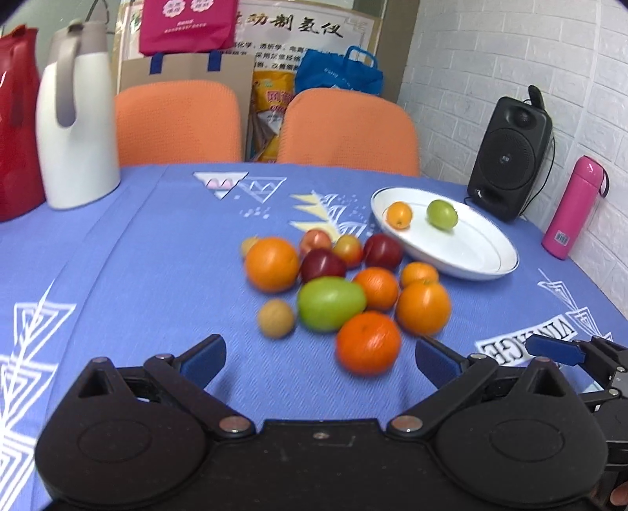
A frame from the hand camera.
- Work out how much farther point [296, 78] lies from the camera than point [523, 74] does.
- That's about 0.398 m.
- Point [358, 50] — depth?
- I'd estimate 0.675 m.
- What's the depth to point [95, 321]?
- Somewhere near 0.172 m.
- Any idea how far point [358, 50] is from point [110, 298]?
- It comes to 0.869 m.
